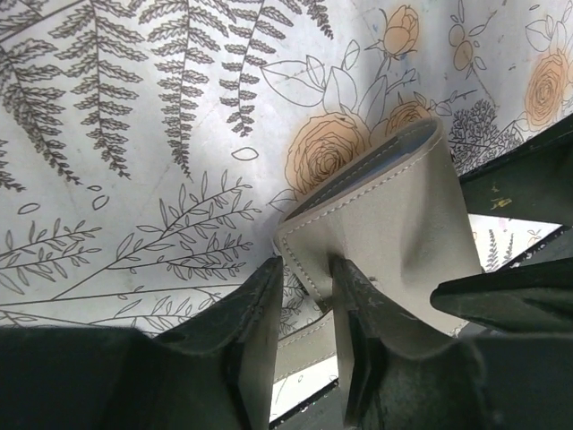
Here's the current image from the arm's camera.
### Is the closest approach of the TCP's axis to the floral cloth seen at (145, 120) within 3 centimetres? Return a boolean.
false

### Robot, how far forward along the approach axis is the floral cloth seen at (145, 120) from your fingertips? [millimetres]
~10 millimetres

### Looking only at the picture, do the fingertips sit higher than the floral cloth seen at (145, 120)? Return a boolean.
false

